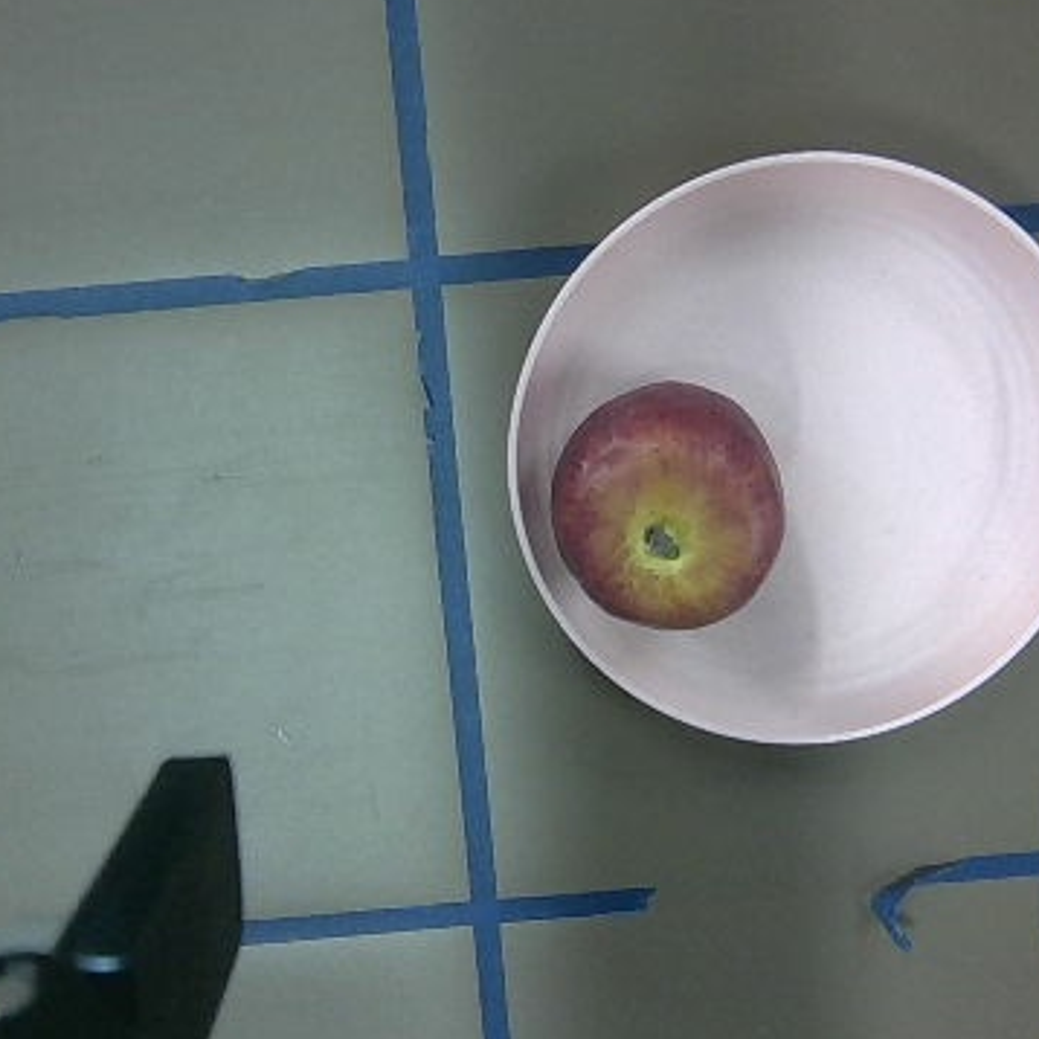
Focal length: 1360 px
how far is the apple seen at (666, 480) from the bowl seen at (909, 355) in real life
I need it in mm. 117mm
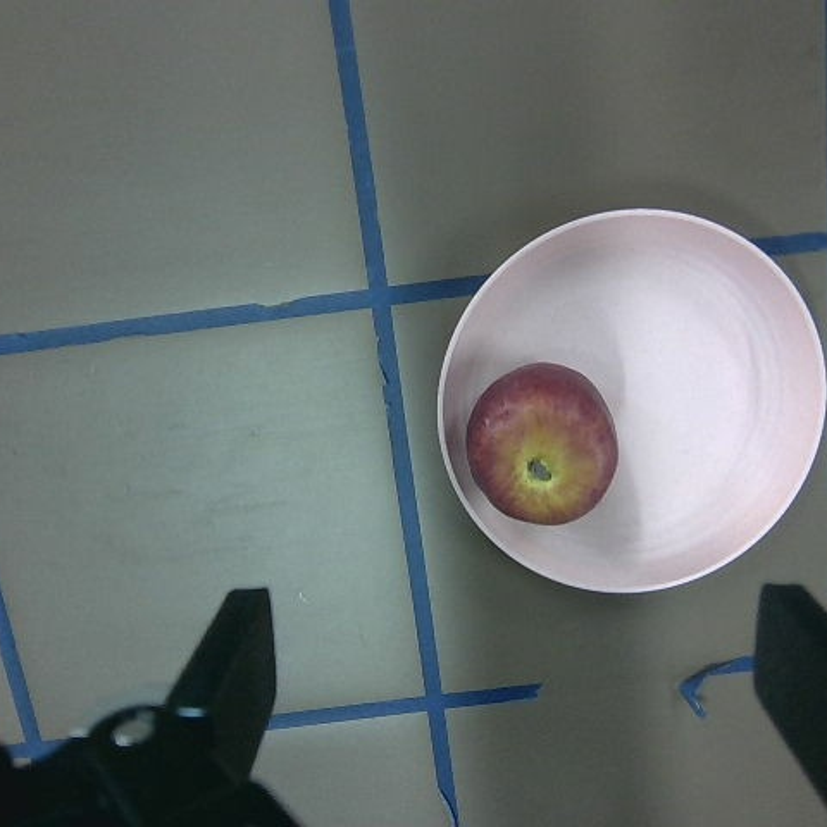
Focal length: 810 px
how far is the bowl seen at (691, 331) from the apple seen at (541, 435) in real life
I need it in mm. 117mm
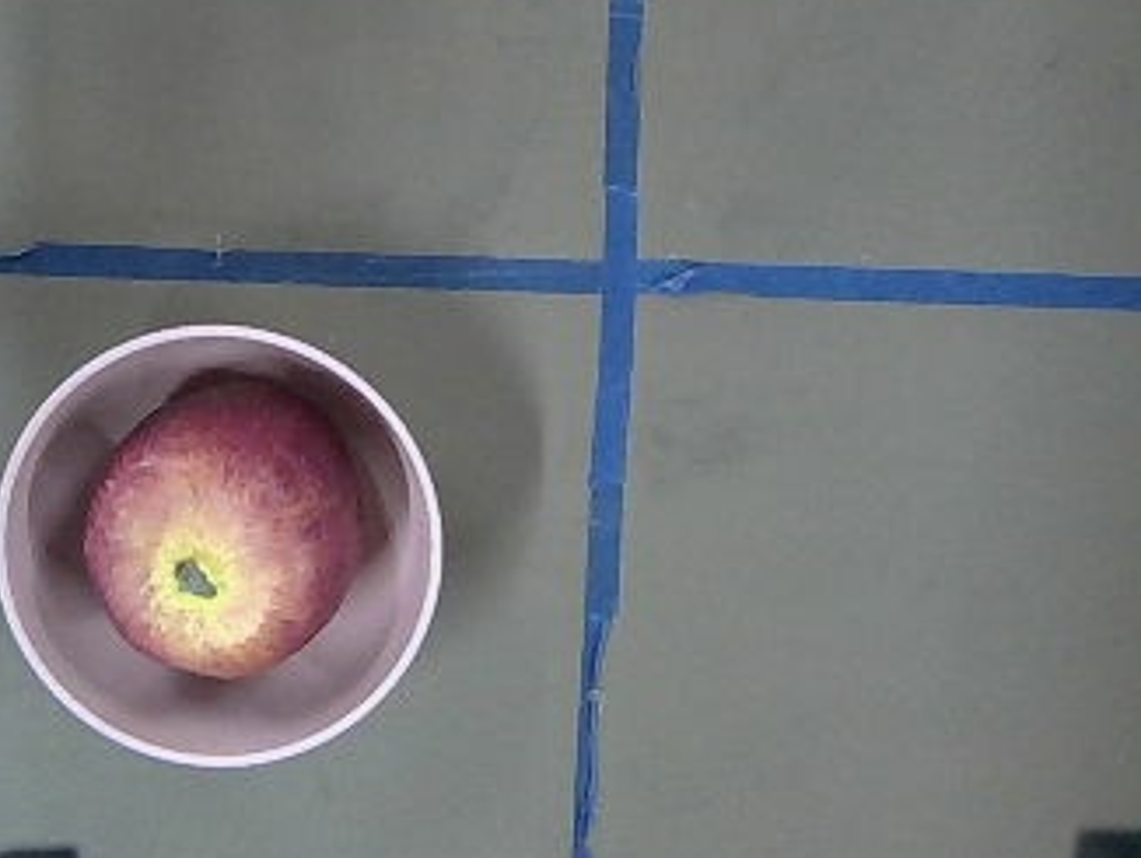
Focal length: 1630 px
how far is the apple seen at (225, 506) from the bowl seen at (155, 709) in real life
I need it in mm. 70mm
